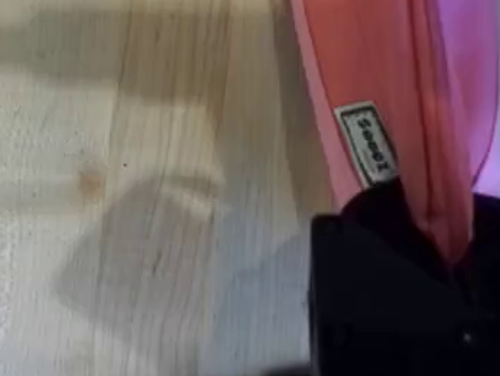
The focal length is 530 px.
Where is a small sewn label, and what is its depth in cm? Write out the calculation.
Pixel: (359, 119)
Edge pixels: (354, 105), (382, 180)
Apparent size = √((382 − 354)² + (180 − 105)²) = 80 px
Actual size ≈ 2.8 cm
Depth = focal length × actual size ÷ apparent size = 530 × 2.8 ÷ 80 = 18.6 cm
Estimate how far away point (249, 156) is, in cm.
23.4
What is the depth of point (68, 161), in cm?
21.7
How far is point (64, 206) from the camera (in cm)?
21.8
